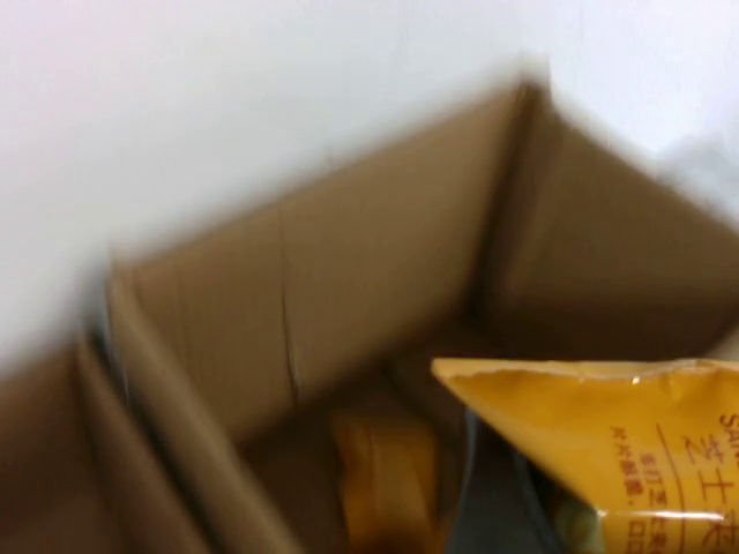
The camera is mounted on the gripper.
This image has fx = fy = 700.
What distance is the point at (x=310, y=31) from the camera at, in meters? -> 0.304 meters.
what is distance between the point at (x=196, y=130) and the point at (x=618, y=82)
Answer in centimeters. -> 33.1 centimeters.
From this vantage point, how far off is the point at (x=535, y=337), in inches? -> 18.3 inches.
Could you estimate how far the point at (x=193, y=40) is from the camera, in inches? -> 10.7 inches.
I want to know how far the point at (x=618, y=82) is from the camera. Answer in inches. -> 19.6 inches.
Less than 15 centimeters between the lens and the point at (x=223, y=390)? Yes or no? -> No.
